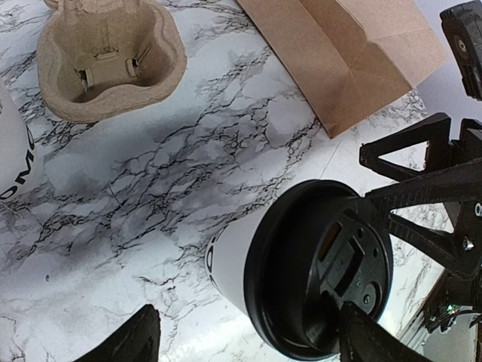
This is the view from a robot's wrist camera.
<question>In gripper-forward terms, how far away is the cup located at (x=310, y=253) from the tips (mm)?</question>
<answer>8 millimeters more.</answer>
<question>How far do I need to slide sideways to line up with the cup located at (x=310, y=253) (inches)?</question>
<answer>I'd say 0.9 inches right.</answer>
